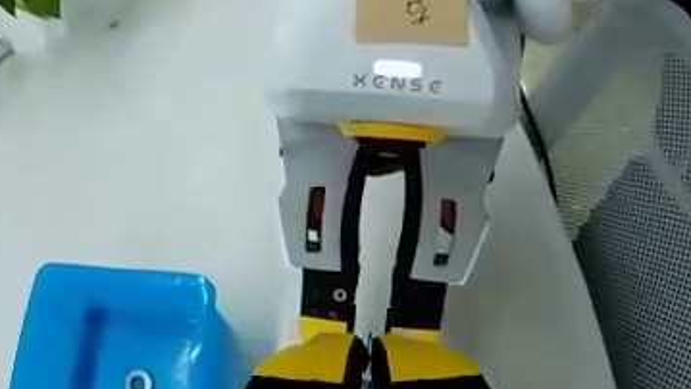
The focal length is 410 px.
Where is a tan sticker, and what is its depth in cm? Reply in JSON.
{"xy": [397, 14], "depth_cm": 8.7}
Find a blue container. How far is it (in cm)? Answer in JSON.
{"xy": [127, 361], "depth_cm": 19.3}
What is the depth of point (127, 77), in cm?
39.2
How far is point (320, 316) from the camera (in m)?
0.156
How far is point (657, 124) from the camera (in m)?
0.248
